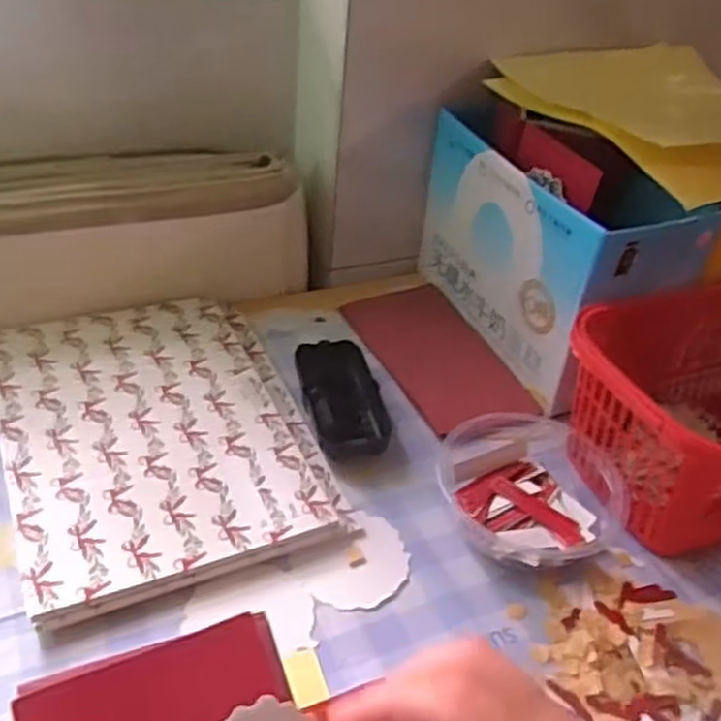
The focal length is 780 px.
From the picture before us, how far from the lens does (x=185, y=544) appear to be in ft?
1.465

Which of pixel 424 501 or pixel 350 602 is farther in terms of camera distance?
pixel 424 501

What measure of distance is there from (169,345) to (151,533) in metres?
0.179

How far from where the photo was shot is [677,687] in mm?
410

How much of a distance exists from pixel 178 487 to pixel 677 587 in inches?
12.30

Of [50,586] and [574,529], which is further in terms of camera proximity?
[574,529]

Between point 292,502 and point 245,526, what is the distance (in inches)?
1.30

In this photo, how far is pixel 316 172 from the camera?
26.76 inches

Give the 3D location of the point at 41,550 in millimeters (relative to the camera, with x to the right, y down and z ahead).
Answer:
(-176, 105, 432)

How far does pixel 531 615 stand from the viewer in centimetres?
45.0

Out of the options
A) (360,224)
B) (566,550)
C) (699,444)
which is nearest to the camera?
(699,444)

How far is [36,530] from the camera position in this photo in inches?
17.42

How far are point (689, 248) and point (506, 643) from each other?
11.49 inches

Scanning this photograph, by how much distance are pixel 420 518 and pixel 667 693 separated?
0.169m

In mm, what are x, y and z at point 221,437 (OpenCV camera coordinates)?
(-92, 51, 517)

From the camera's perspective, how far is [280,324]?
2.134 ft

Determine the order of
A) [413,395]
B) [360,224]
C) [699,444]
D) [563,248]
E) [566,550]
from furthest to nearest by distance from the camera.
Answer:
[360,224], [413,395], [563,248], [566,550], [699,444]

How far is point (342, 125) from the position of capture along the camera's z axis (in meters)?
0.620

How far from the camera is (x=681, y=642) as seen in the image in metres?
0.439

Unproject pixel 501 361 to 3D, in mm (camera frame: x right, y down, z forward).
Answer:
(115, 1, 628)

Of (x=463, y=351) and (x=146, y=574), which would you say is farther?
(x=463, y=351)

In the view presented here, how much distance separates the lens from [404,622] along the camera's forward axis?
17.11 inches

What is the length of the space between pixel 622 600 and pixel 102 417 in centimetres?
34.9
